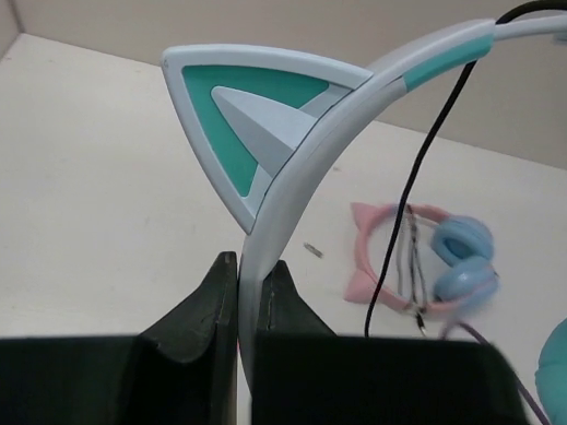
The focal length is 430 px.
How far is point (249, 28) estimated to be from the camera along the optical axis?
0.683m

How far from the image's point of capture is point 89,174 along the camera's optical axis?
0.602 m

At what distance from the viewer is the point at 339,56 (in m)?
0.710

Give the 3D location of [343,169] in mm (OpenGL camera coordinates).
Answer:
(101, 72, -727)

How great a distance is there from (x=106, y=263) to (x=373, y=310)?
0.360m

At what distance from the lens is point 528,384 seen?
589mm

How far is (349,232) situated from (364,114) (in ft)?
1.829

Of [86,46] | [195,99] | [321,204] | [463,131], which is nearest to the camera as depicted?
[195,99]

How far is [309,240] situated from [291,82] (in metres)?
0.530

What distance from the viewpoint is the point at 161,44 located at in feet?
2.365

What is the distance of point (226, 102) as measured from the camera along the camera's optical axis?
11.0 cm

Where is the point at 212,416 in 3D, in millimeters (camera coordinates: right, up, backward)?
(-11, -32, -65)

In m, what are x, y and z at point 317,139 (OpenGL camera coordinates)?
(0.009, 0.019, -0.110)

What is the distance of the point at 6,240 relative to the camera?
1.707 ft

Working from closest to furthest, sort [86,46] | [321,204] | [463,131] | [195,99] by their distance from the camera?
[195,99], [321,204], [86,46], [463,131]

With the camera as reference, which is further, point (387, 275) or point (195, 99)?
point (387, 275)

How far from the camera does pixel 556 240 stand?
0.756 metres

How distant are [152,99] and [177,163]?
0.456 ft

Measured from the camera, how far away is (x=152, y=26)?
0.695m

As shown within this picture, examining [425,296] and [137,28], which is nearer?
[425,296]

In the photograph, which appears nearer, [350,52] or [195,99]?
[195,99]

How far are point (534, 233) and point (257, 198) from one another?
778mm

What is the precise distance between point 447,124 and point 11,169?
72.7 cm
